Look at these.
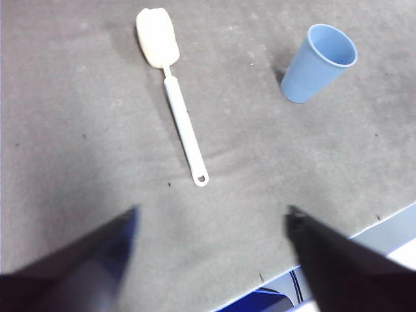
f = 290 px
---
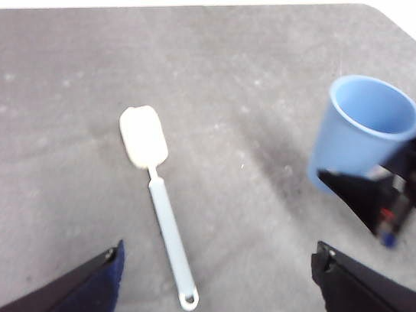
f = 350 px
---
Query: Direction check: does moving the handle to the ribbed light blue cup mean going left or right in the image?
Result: right
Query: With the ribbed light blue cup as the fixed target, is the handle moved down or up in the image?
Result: up
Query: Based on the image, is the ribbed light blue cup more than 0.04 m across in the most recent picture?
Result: yes
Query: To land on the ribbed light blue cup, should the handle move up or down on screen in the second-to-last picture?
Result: up
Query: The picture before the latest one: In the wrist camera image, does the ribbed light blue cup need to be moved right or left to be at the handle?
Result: left
